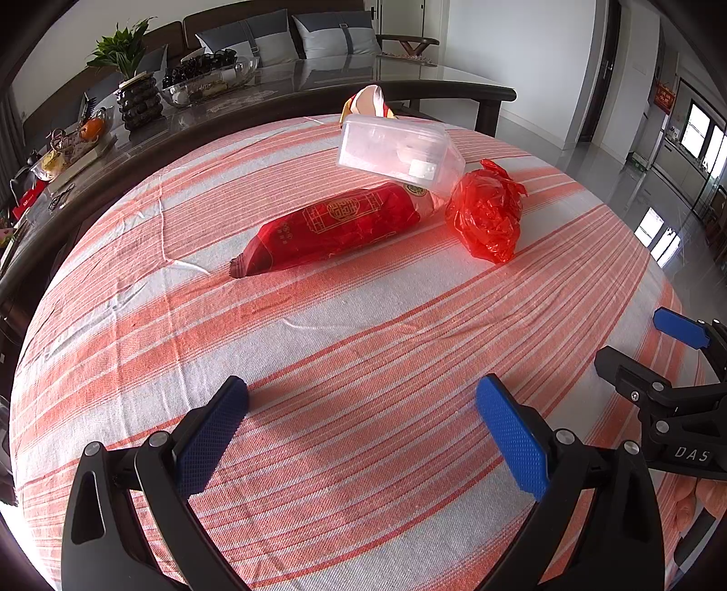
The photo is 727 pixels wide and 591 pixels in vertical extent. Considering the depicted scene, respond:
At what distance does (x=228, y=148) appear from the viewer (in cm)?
26.4

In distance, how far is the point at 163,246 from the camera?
16.6cm

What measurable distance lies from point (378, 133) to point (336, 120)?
0.24 m

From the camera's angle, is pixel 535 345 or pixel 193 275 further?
pixel 193 275

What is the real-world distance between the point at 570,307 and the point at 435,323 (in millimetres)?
93

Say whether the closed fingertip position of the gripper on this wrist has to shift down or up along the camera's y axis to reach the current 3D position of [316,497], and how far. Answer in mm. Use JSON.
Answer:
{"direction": "down", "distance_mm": 38}

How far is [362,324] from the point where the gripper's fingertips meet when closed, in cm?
2.6

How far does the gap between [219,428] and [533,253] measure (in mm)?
201

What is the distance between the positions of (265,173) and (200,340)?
6.53 inches

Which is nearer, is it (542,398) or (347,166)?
(542,398)

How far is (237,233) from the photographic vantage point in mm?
171

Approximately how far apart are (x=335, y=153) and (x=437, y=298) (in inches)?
7.22

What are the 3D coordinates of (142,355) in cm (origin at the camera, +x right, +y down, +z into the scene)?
(-12.1, 2.8, 11.7)

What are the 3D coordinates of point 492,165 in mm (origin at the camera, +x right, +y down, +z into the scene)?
(96, -103, 172)

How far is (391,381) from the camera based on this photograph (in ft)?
0.38

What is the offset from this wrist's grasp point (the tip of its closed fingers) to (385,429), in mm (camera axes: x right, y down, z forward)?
(9, 15, -27)

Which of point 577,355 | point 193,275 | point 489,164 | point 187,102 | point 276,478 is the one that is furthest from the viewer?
point 187,102

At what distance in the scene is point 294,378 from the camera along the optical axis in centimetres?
11.5

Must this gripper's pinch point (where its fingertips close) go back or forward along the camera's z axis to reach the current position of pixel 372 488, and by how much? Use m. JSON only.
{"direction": "back", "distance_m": 0.041}

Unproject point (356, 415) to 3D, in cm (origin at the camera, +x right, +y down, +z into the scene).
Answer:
(-0.3, 4.4, 10.7)

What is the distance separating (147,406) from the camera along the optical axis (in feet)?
0.33

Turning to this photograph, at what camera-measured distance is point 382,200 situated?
0.486 feet

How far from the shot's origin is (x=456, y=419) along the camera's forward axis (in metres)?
0.10

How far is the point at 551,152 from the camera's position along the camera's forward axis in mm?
1470

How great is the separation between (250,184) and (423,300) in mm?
176

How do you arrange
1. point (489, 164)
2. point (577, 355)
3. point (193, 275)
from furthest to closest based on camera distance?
point (489, 164) → point (193, 275) → point (577, 355)

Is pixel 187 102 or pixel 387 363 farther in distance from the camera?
pixel 187 102
